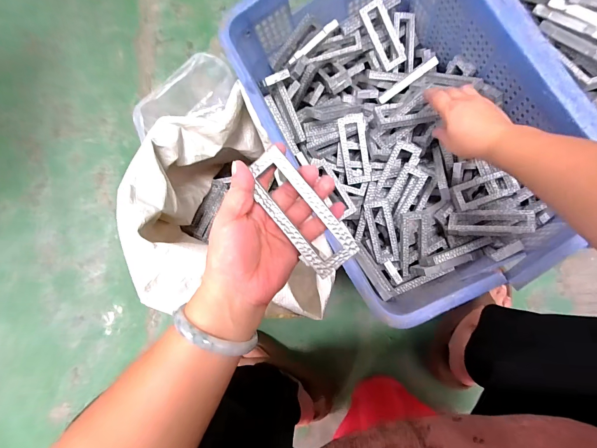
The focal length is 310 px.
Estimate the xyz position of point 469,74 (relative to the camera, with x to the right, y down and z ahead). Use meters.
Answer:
(0.274, -0.237, 0.486)

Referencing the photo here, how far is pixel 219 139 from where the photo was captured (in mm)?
488

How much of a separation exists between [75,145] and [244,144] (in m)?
0.57

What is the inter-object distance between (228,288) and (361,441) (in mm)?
139

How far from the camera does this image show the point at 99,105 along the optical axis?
0.84 meters

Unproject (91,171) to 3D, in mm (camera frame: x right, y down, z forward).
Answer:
(-572, -144, 865)

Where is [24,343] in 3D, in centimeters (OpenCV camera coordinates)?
(-73.2, 32.1, 83.3)

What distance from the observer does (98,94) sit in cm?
84.0

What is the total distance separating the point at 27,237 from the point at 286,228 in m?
0.94

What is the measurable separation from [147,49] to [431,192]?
82.5 cm

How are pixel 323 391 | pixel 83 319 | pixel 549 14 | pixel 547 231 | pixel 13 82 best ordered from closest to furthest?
pixel 547 231 → pixel 549 14 → pixel 323 391 → pixel 83 319 → pixel 13 82

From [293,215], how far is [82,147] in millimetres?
824

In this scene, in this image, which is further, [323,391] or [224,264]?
[323,391]

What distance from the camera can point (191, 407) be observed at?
21.6 cm

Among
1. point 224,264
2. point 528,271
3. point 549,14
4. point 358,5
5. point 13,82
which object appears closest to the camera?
point 224,264

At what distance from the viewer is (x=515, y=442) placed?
0.17 m

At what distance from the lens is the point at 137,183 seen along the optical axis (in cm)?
37.0

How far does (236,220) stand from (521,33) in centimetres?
43.3

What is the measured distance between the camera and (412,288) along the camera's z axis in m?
0.52

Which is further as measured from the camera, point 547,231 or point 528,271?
point 547,231

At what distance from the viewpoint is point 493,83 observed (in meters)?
0.46

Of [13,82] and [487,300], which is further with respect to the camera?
[13,82]

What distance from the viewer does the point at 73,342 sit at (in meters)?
0.78
